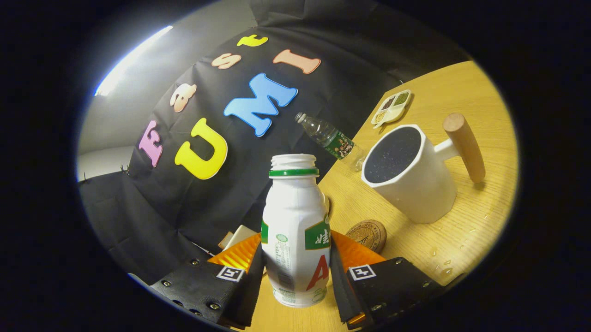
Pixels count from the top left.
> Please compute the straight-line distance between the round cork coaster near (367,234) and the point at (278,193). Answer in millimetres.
About 159 mm.
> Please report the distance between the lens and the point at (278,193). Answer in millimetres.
About 104 mm.
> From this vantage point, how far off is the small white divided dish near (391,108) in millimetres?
About 390 mm.
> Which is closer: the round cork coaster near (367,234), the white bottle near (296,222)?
The white bottle.
